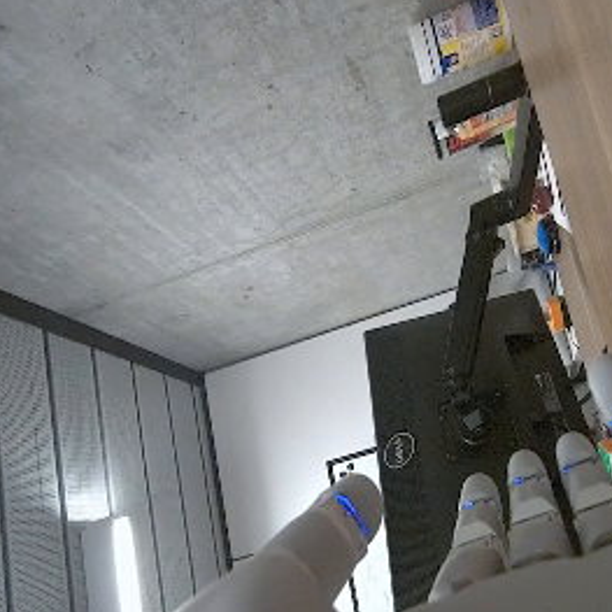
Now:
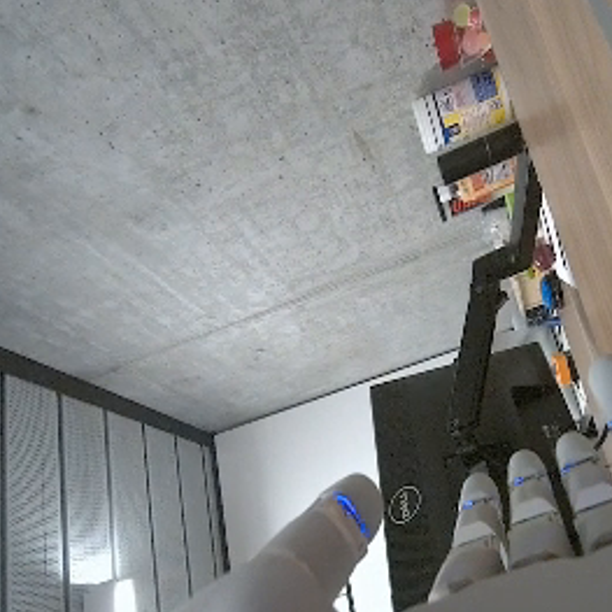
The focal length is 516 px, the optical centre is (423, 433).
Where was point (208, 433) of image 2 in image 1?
[198, 373]
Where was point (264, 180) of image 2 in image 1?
[251, 109]
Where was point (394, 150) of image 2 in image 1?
[388, 78]
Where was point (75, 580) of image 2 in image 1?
[73, 519]
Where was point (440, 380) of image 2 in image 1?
[435, 327]
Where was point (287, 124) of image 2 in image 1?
[276, 48]
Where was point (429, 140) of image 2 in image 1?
[426, 71]
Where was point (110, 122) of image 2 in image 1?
[87, 42]
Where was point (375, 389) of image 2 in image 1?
[369, 335]
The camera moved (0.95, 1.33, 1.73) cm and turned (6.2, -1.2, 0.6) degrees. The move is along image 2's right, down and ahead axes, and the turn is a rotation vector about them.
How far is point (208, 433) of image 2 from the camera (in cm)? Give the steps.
Match in image 1: (198, 373)
Lens distortion: small
Corrected for the turn = (198, 373) rotated by (-6.2, 1.2, -0.6) degrees = (212, 432)
Parallax in x = 212 − 208 = 4 px, too small to triangulate
Depth by eye ≈ 252.4 cm
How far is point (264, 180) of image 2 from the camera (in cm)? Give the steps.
Match in image 1: (251, 109)
Lens distortion: small, but non-square pixels can throw off triangulation
Depth by eye ≈ 129.0 cm
